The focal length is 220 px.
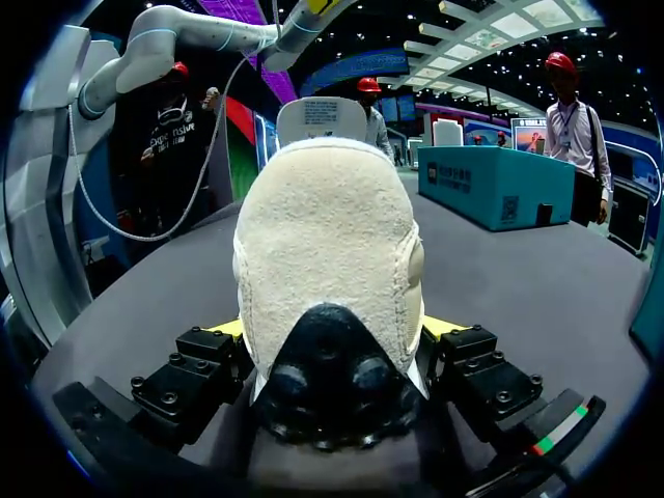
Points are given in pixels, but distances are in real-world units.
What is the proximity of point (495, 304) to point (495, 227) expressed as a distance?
205 mm

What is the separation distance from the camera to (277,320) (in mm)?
69

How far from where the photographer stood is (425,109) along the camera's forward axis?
5.803 m

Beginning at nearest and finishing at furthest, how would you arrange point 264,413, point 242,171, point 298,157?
point 264,413 → point 298,157 → point 242,171

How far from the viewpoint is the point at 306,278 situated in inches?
2.80

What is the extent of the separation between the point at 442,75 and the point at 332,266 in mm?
8003

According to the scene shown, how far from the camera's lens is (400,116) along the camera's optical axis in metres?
5.995

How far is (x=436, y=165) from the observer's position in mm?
483

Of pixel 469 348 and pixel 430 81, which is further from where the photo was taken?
pixel 430 81

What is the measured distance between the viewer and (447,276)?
20.3 centimetres

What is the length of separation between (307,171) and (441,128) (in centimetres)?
663.4

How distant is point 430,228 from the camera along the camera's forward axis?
1.102ft

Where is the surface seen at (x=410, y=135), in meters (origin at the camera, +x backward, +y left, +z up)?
(-6.051, -2.291, 3.227)

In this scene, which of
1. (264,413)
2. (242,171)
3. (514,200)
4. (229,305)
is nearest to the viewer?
(264,413)

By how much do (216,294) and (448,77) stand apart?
8.111 metres

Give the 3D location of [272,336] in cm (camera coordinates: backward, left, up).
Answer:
(-6.9, 2.2, -3.4)

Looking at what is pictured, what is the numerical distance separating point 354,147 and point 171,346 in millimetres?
190

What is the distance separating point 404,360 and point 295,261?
5.5cm

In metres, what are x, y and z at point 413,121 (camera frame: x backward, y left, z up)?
(-5.972, -2.430, 3.711)

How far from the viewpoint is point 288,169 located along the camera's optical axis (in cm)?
7.4

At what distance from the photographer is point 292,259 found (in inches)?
2.84

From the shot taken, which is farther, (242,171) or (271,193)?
(242,171)
